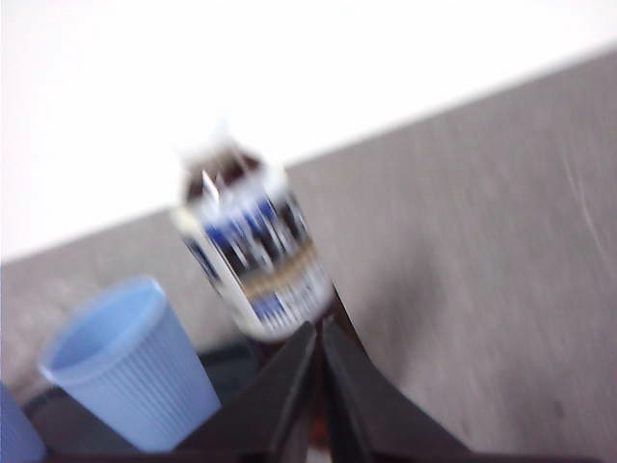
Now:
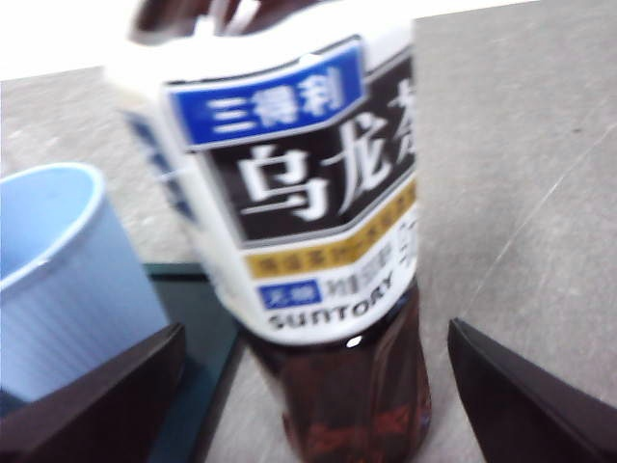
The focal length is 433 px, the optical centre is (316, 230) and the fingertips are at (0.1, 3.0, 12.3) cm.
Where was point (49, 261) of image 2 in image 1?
[150, 338]
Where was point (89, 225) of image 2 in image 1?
[164, 316]
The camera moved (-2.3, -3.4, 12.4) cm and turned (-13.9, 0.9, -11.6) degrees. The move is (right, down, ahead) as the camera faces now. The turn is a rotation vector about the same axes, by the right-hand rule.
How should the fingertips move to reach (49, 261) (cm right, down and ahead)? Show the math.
In image 1: (150, 338)
Lens distortion: small
With the camera's turn undone = (150, 338) rotated by (13.9, -0.9, 11.6) degrees = (138, 196)
Parallax in x = 138 − 49 = 89 px
Pixels from centre = 138 − 316 = -178 px
Depth = (focal length × move right − pixels from centre × move ahead) / parallax = (433 × (-2.3) − (-178) × 12.4) / 89 = (-995.9 − (-2207.2)) / 89 = 1211.3 / 89 = 13.6 cm
Right of the camera = (x − centre x) × depth / focal length = (49 − 316) × 13.6 / 433 = -8.4 cm
Down from the camera = (y − centre y) × depth / focal length = (261 − 230) × 13.6 / 433 = 1.0 cm
From the fingertips = (right, down, depth) − fingertips = (-8.4, 1.0, 13.6) − (0.1, 3.0, 12.3) = (-8.5, -2.0, 1.3) cm
If I closed now, would that point be between the fingertips? no
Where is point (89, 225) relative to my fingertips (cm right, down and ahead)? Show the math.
In image 1: (164, 316)
Lens distortion: small
With the camera's turn undone = (164, 316) rotated by (13.9, -0.9, 11.6) degrees = (154, 178)
Parallax in x = 154 − 89 = 65 px
Pixels from centre = 154 − 316 = -162 px
Depth = (focal length × move right − pixels from centre × move ahead) / parallax = (433 × (-2.3) − (-162) × 12.4) / 65 = (-995.9 − (-2008.8)) / 65 = 1012.9 / 65 = 15.6 cm
Right of the camera = (x − centre x) × depth / focal length = (89 − 316) × 15.6 / 433 = -8.2 cm
Down from the camera = (y − centre y) × depth / focal length = (225 − 230) × 15.6 / 433 = -0.2 cm
From the fingertips = (right, down, depth) − fingertips = (-8.2, -0.2, 15.6) − (0.1, 3.0, 12.3) = (-8.3, -3.2, 3.3) cm
If I closed now, would that point be between the fingertips? no
